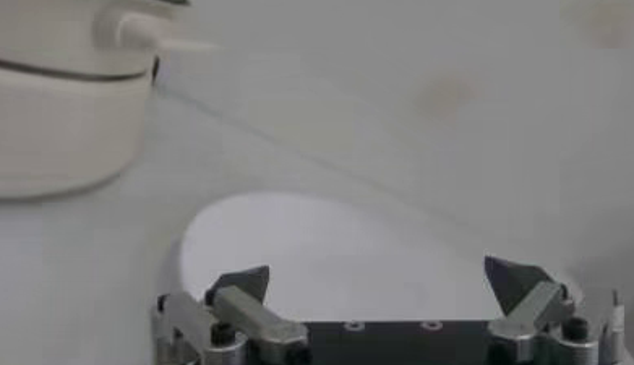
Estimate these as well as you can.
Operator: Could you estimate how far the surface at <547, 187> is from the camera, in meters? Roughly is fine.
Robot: About 0.69 meters
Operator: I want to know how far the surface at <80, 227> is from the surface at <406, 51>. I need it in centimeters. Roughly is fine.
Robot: About 45 centimeters
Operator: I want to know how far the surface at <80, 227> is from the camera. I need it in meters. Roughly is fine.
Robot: About 0.36 meters
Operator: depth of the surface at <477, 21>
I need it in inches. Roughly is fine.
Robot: About 25 inches
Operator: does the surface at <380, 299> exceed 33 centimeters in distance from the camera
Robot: Yes
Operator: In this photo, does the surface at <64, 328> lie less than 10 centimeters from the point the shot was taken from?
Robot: No
